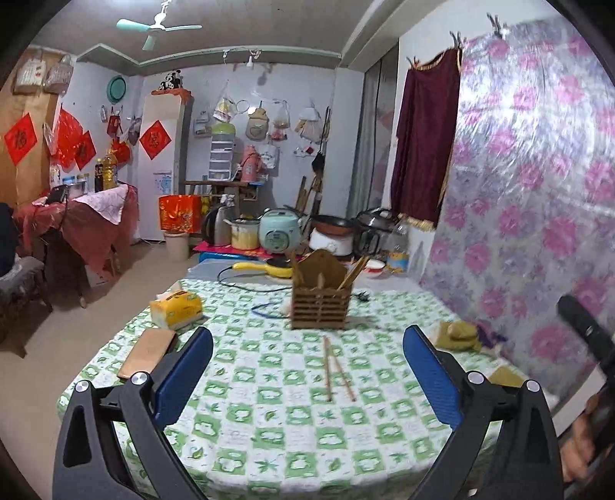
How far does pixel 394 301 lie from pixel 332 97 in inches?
96.90

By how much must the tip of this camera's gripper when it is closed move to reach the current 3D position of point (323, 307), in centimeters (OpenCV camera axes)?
(3.6, 7.8, 44.7)

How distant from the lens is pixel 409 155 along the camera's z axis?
1184 millimetres

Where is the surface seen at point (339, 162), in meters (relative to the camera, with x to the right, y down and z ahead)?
(0.337, -1.072, 2.391)

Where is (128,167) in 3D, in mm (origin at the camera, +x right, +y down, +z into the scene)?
(-2291, -1201, 2179)

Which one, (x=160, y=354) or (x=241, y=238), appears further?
(x=241, y=238)

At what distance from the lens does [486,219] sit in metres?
0.637

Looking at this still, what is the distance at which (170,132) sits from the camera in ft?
6.284

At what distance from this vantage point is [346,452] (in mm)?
256

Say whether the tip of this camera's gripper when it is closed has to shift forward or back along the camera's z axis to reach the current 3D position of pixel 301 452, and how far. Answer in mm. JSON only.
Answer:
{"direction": "forward", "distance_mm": 122}

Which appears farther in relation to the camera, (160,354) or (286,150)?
(286,150)

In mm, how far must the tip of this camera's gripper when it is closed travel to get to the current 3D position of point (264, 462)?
260

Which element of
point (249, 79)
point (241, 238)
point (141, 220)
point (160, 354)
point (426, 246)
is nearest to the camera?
point (160, 354)

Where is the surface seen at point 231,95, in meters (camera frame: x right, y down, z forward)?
(-0.885, -1.920, 2.125)

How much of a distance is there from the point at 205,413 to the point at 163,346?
184mm

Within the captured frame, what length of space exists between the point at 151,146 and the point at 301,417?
110.09 inches

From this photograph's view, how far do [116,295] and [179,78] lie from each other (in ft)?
7.728

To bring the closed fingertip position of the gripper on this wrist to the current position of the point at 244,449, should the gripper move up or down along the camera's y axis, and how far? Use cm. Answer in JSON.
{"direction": "down", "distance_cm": 22.6}

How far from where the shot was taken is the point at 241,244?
1.219 metres

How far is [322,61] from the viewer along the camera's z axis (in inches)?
74.29

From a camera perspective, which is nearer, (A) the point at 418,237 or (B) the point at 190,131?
(A) the point at 418,237

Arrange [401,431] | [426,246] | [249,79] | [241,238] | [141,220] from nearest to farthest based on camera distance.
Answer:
[401,431] < [426,246] < [241,238] < [249,79] < [141,220]

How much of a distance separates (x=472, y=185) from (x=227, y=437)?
3.269 feet

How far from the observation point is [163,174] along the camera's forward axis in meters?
2.093

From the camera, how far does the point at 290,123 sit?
7.631 ft

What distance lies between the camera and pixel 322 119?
2317 millimetres

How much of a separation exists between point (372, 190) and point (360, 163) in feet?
1.155
